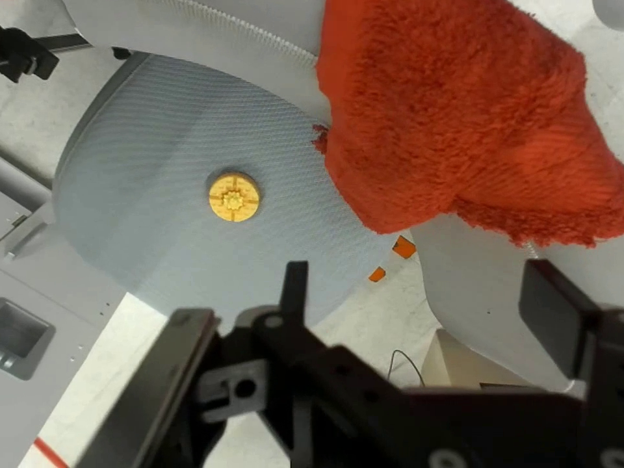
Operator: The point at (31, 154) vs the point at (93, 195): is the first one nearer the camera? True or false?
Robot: false
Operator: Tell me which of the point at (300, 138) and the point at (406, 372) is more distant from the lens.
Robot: The point at (406, 372) is more distant.
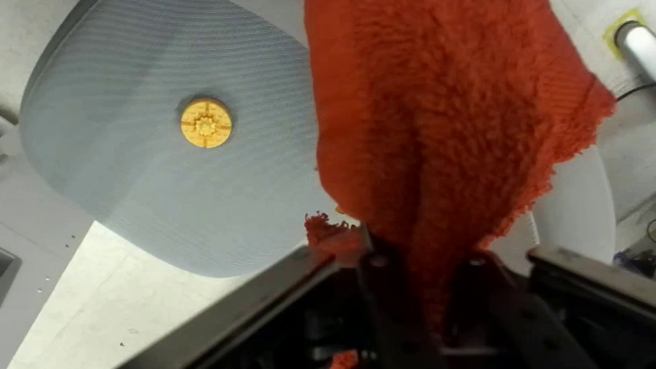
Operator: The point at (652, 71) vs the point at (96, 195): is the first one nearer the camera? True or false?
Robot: false
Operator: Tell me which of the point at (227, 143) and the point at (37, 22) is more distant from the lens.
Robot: The point at (37, 22) is more distant.
